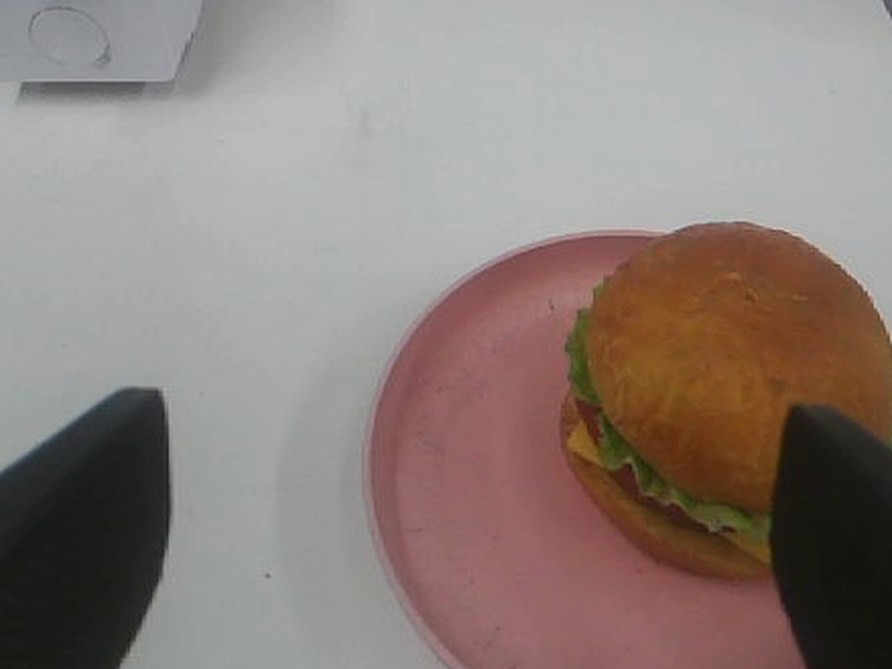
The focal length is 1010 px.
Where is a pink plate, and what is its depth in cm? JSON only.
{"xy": [466, 503], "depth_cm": 37.4}
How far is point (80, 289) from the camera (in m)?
0.449
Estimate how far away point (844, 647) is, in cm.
11.0
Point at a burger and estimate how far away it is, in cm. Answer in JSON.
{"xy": [726, 395], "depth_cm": 30.7}
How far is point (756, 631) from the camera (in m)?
0.345
